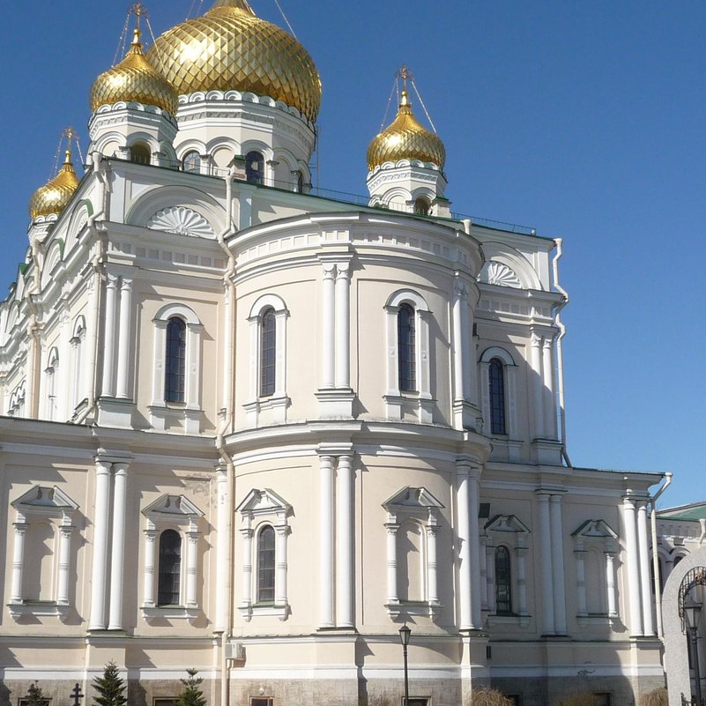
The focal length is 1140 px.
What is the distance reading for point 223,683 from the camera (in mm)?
27192

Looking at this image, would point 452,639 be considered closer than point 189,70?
Yes

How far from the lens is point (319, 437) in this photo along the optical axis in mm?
26962

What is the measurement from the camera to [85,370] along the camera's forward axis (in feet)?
97.5

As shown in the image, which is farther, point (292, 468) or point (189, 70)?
point (189, 70)

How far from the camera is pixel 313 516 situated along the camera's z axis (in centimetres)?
2680

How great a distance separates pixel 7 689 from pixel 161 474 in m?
6.27

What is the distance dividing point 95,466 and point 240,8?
19.0 meters

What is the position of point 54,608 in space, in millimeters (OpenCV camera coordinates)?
(-7084, 6058, 26726)

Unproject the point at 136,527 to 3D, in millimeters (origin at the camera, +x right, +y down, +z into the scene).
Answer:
(-5385, 4333, 28068)

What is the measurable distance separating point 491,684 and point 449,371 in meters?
8.29

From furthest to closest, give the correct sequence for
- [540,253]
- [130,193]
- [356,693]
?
[540,253] → [130,193] → [356,693]

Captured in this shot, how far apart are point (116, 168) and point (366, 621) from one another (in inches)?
530

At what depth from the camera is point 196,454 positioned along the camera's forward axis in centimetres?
2899

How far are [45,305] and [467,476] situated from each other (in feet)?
48.5

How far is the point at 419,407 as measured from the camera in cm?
2794

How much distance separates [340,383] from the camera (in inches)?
1079

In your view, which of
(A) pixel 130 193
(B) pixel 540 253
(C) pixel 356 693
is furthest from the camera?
(B) pixel 540 253

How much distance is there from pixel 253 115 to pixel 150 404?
11660 millimetres

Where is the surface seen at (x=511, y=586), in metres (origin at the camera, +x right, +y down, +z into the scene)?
(4.50, 6.62, 31.98)

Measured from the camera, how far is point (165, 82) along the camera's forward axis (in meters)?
34.2

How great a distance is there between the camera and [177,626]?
27.7m

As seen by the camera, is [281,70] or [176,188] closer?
[176,188]
